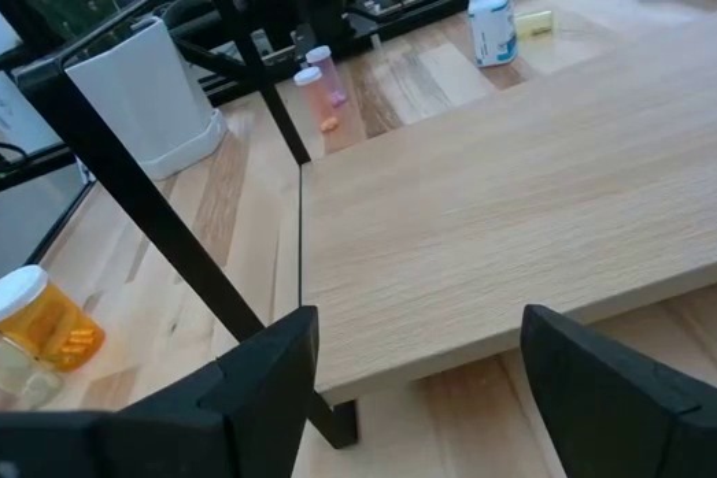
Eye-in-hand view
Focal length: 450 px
Q1. Are the jaws nearer the white bottle cap at (x=17, y=288) or the pink vial at (x=318, y=59)? Answer in a sentence.
A1. The answer is the white bottle cap.

